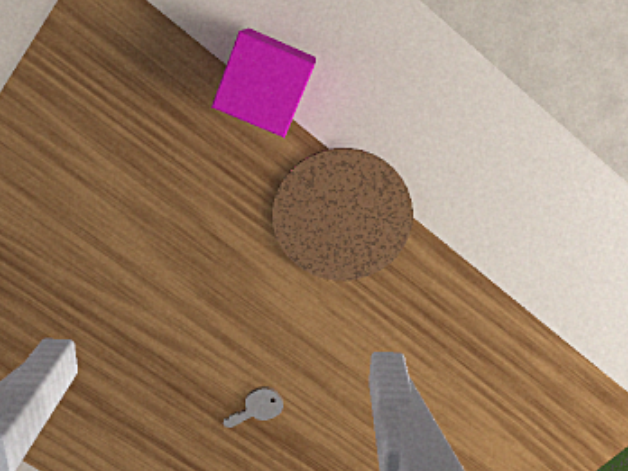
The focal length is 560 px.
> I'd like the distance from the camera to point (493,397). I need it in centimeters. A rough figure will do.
Somewhere near 42 centimeters.
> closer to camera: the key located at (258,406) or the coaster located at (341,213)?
Should be the coaster.
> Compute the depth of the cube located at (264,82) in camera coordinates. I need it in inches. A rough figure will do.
Estimated at 12 inches.
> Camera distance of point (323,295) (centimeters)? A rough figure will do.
Roughly 39 centimeters from the viewpoint.
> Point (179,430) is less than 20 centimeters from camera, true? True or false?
False.
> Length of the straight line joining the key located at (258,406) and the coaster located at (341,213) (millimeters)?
Estimated: 163 millimeters.
